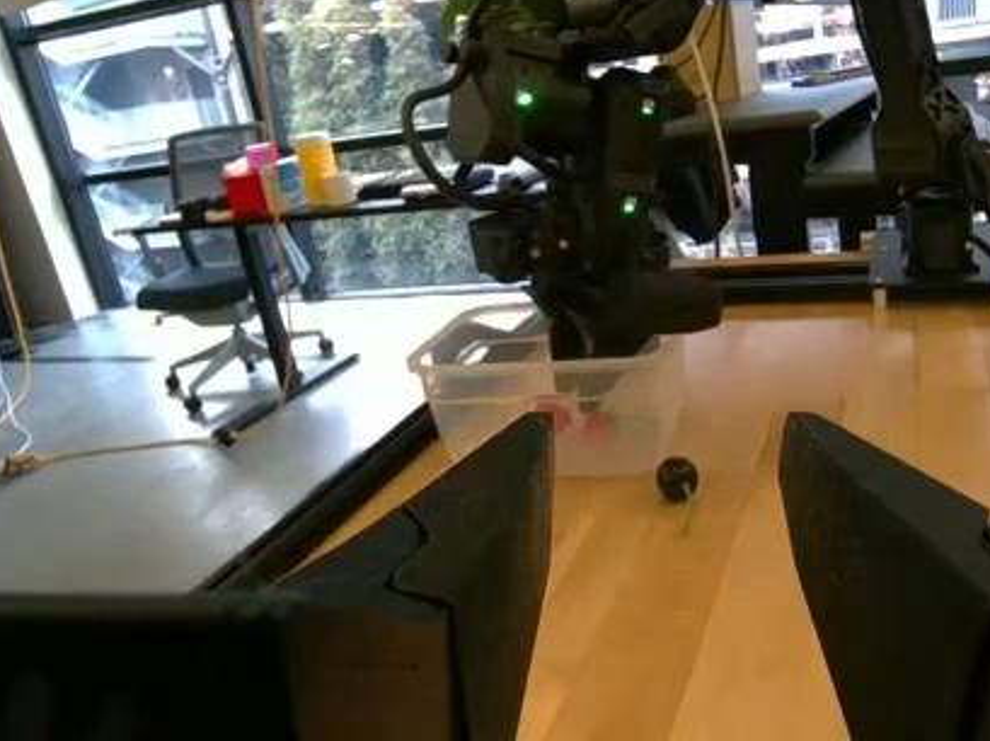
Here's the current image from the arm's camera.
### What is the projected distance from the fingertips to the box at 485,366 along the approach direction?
Roughly 0.326 m.

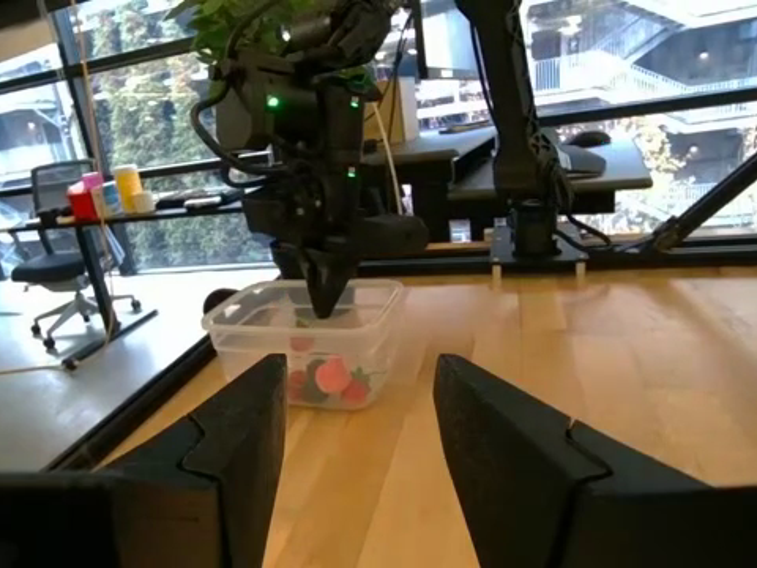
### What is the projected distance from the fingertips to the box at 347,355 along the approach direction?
Roughly 0.282 m.

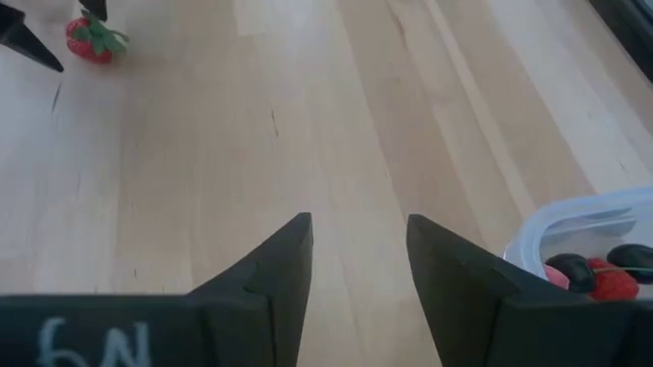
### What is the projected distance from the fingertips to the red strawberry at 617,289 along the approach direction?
Roughly 0.057 m.

